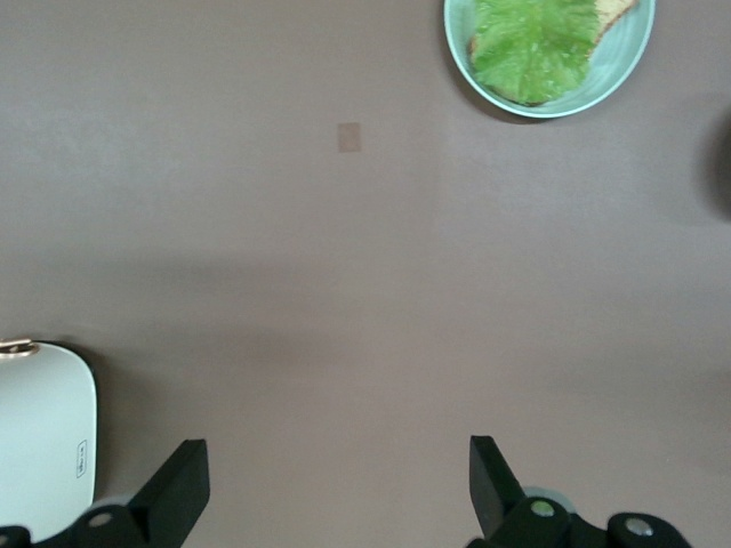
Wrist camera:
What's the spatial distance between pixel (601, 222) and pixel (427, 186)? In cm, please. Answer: Straight line: 19.0 cm.
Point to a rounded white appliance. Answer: (45, 440)
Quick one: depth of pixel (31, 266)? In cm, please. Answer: Roughly 49.0 cm.
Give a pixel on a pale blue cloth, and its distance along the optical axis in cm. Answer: I can't find the pale blue cloth in this picture.
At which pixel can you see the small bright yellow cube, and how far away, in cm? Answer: I can't spot any small bright yellow cube.
